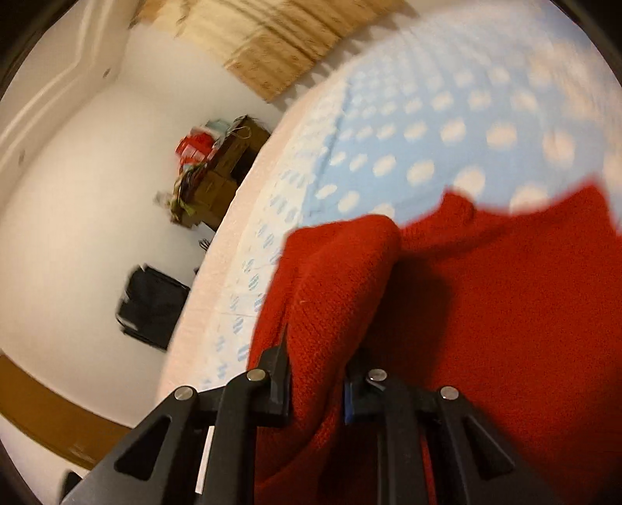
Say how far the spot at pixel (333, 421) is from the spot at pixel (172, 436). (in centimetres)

roughly 5.2 cm

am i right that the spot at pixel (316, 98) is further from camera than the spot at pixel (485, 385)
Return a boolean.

True

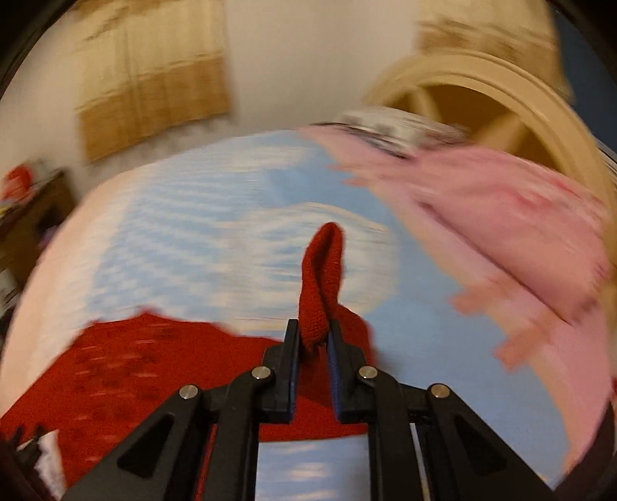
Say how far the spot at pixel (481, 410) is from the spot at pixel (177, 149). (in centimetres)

roughly 242.6 cm

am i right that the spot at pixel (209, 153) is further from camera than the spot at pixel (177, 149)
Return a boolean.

False

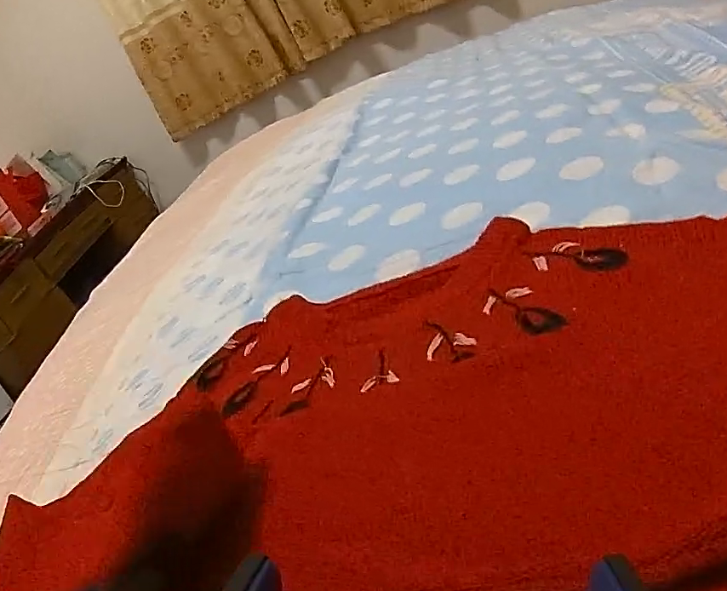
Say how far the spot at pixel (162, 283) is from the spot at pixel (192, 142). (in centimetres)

roughly 194.3 cm

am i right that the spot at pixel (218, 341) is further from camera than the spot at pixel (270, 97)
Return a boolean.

False

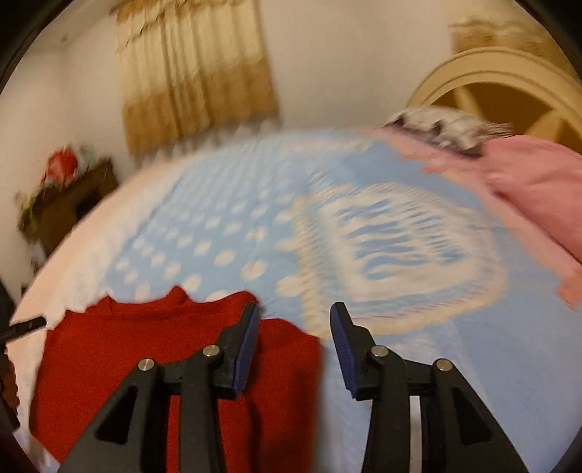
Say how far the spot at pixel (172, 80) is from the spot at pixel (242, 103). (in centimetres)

roughly 73.1 cm

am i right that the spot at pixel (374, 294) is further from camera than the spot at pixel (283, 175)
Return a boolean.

False

